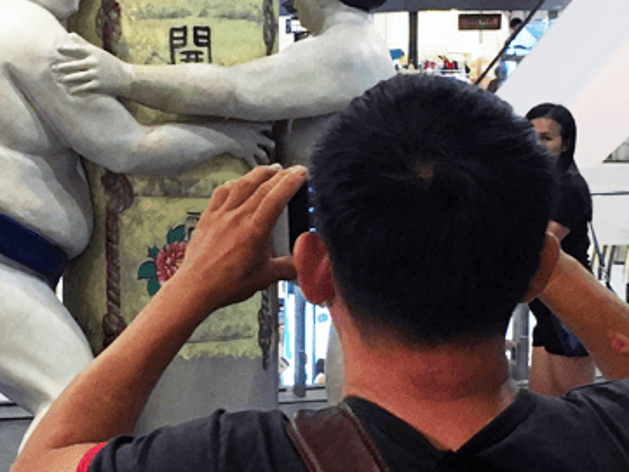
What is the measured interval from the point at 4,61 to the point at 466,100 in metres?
2.12

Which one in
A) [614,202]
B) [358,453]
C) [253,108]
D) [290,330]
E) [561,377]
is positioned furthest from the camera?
[614,202]

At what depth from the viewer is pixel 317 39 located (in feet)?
10.9

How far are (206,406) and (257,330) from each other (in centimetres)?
24

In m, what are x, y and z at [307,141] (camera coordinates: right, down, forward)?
(-0.02, -0.25, 3.41)

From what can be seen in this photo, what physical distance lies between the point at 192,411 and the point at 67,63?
3.10 ft

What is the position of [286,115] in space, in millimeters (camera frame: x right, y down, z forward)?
(-72, -308, 3244)

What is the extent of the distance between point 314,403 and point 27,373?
2.58 meters

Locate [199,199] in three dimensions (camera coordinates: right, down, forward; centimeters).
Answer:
(-30, -9, 325)

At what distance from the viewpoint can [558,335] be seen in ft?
12.4

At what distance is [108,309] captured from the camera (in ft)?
10.8

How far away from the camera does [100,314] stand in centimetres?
330

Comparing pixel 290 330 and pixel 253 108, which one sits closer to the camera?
pixel 253 108

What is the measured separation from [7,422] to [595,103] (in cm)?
495

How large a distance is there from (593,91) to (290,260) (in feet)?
24.7

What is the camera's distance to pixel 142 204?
3240 mm

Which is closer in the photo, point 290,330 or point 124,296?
point 124,296

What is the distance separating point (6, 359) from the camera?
3.12 m

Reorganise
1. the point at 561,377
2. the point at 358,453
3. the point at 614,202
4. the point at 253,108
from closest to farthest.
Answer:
the point at 358,453
the point at 253,108
the point at 561,377
the point at 614,202

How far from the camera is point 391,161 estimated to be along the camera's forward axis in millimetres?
1114

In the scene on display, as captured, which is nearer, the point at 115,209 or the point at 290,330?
the point at 115,209

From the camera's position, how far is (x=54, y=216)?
3.17 meters

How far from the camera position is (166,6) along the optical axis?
10.3 feet
